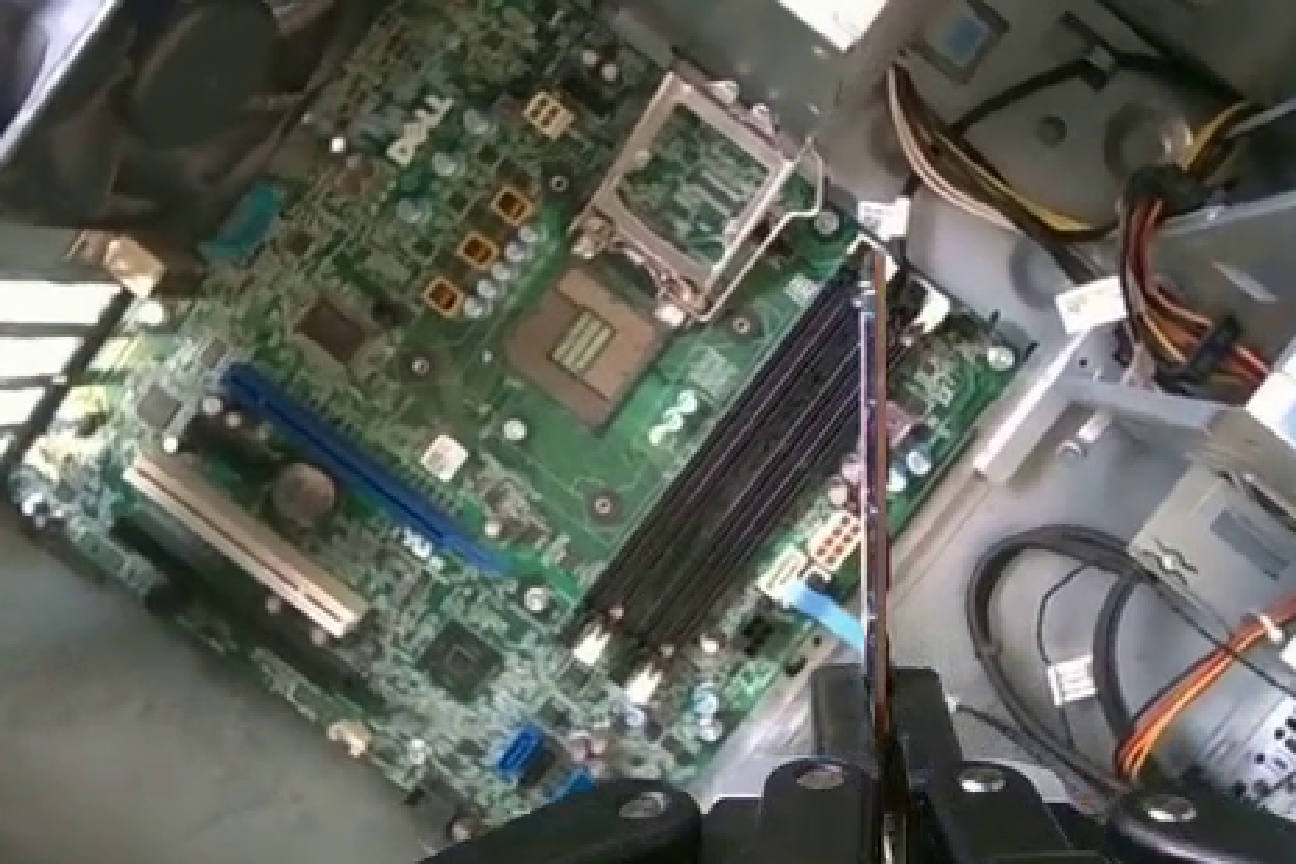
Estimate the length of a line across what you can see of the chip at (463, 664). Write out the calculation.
Real size ≈ 2.2 cm
Endpoints: (432, 640), (485, 682)
Size in pixels = √((485 - 432)² + (682 - 640)²) = 68 px
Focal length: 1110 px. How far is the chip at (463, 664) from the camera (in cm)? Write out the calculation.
Depth = focal length × real size / size in pixels = 1110 × 2.2 / 68 = 35.9 cm
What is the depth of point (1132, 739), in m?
0.337
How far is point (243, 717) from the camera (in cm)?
35.4
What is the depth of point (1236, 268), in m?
0.301
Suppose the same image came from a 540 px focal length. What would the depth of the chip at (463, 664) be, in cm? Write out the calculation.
Depth = focal length × real size / size in pixels = 540 × 2.2 / 68 = 17.5 cm
